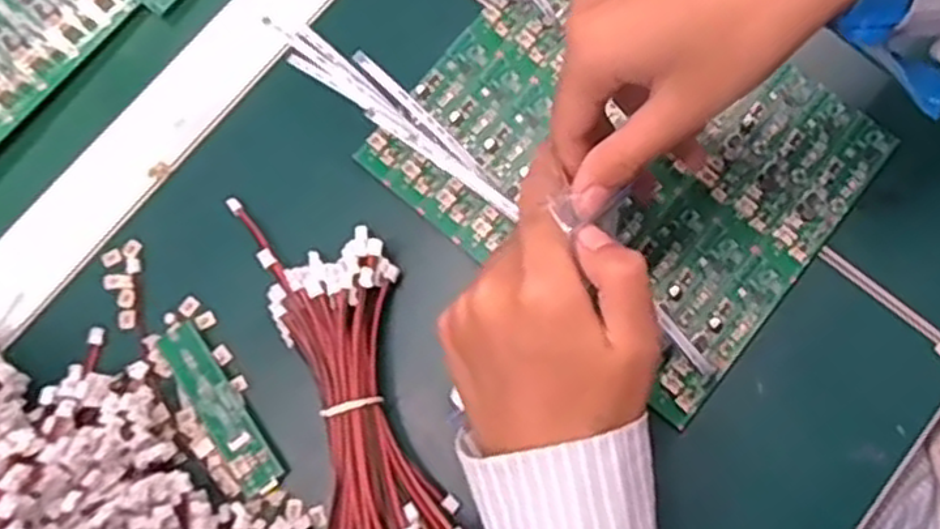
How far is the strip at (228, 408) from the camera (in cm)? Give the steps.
Endpoints: (167, 327), (272, 491)
Real size ≈ 8.9 cm
Size in the image = √((272 − 167)² + (491 − 327)²) = 195 px
Focal length ≈ 860 px
Depth = focal length × real size / size in the image = 860 × 8.9 / 195 = 39.3 cm
